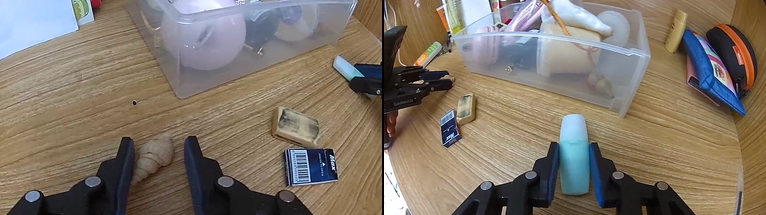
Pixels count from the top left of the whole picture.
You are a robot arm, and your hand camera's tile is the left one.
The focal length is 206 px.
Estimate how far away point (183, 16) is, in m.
0.10
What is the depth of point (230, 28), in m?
0.11
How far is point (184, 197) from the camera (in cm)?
11.0
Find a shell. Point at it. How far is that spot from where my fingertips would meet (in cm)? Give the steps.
Where the fingertips would meet: pixel (160, 145), depth ~ 13.1 cm
Shell: pixel (155, 157), depth ~ 11.5 cm
Ahead = object depth - fingertip depth = 11.5 - 13.1 = -1.6 cm
Right of the fingertips ~ -0.3 cm
Down from the fingertips ~ 0.3 cm
Straight-line distance = sqrt(ahead**2 + right**2 + down**2) = sqrt((-1.6)**2 + (-0.3)**2 + 0.3**2) = 1.7 cm
